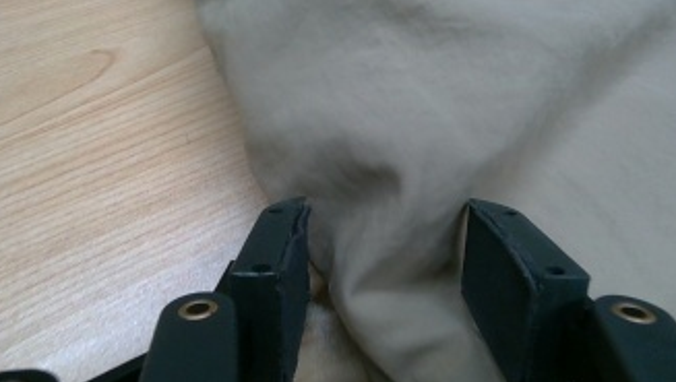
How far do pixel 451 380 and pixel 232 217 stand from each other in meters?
0.072

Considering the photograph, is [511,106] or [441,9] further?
[441,9]

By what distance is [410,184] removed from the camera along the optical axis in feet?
0.324

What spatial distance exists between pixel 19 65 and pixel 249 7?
8.0 cm

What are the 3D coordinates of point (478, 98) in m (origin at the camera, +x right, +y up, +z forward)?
(0.041, 0.027, 0.133)

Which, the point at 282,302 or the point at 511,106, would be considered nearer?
the point at 282,302

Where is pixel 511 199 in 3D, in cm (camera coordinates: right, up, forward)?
(4.5, -0.2, 11.5)

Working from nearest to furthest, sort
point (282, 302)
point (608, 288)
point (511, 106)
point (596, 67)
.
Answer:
point (282, 302)
point (608, 288)
point (511, 106)
point (596, 67)

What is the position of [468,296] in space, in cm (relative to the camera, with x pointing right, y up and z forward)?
(2.8, -2.2, 9.4)

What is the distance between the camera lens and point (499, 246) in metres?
0.081

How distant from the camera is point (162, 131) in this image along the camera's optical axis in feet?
0.460

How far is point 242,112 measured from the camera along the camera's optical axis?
137 millimetres

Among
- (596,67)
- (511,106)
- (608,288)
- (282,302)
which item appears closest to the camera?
(282,302)

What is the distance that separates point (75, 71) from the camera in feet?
0.494

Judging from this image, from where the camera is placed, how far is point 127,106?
144mm

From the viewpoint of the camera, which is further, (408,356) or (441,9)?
(441,9)

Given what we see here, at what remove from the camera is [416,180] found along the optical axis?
0.099m

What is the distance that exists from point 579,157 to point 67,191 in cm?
14.6

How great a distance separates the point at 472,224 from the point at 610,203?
5.1cm

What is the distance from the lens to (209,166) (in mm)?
134

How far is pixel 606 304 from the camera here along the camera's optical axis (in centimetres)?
6.7

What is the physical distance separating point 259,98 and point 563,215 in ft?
0.299

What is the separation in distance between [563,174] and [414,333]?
6.7 cm
